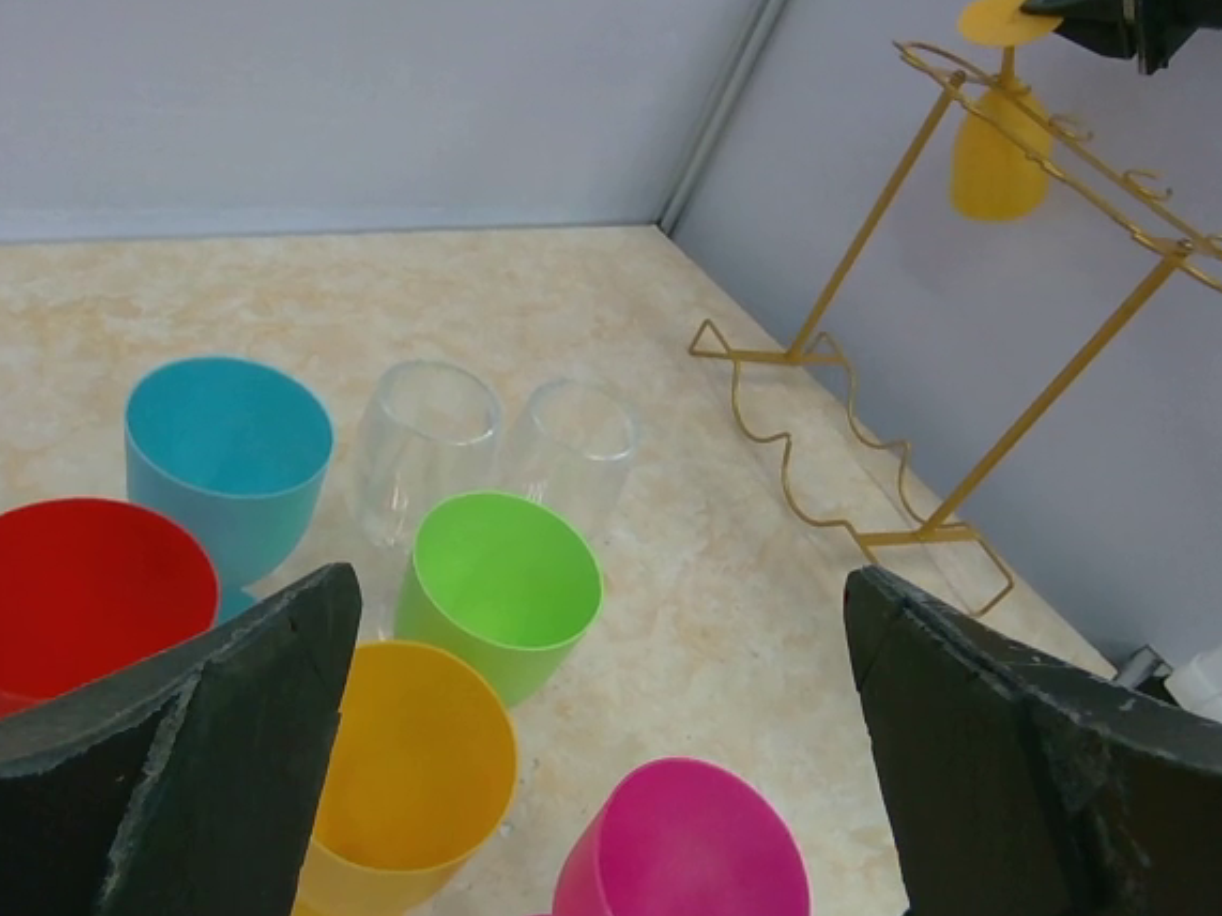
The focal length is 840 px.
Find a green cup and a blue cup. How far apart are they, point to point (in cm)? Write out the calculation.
Green cup: at (503, 589), depth: about 40.6 cm
Blue cup: at (227, 435), depth: about 39.4 cm
Offset in the image plane: about 14.9 cm
Depth offset = 40.6 - 39.4 = 1.2 cm
Distance = sqrt(offset in the image plane^2 + depth offset^2) = sqrt(14.9^2 + 1.2^2) = 14.9 cm
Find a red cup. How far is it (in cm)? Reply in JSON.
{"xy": [60, 593], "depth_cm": 30.8}
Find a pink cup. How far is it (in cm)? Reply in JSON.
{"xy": [683, 893], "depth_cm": 34.0}
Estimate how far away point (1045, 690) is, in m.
0.088
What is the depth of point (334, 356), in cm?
65.1
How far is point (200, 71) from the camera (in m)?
0.637
